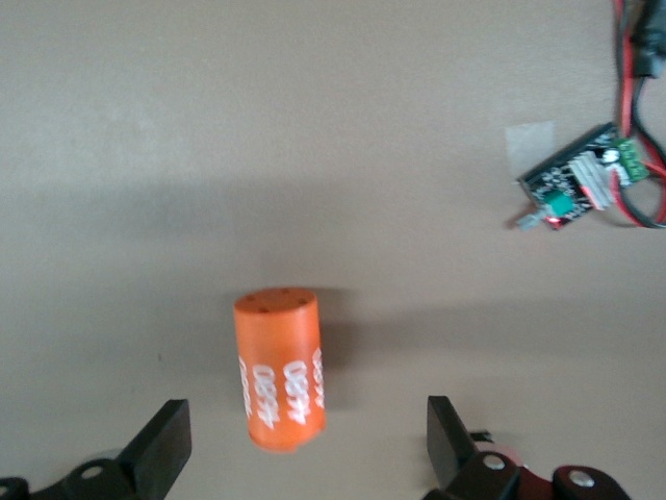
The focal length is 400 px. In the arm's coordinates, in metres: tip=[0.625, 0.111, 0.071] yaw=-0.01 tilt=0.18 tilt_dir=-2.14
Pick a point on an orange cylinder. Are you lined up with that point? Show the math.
Orange cylinder: pixel (278, 341)
Going straight down, the gripper lands at: (332, 324)
Gap right in the image ~ -0.023 m
Gap up in the image ~ 0.008 m, after correcting for the viewing angle (in raw pixels, the point is below the landing spot)
Image right, in the arm's axes = (cos(yaw), sin(yaw)) = (cos(-0.01), sin(-0.01)) = (1.000, -0.010)
Image up, in the arm's axes = (-sin(yaw), cos(yaw)) = (0.010, 1.000)
Move = gap right * image right + gap up * image up = -0.023 * (1.000, -0.010) + 0.008 * (0.010, 1.000) = (-0.023, 0.008) m
New position = tip + move = (0.625, 0.111) + (-0.023, 0.008) = (0.602, 0.119) m
Distance to move = sqrt((-0.023)**2 + 0.008**2) = 0.024 m
Lined up (within 0.02 m)? 0.024 >= 0.02, so no
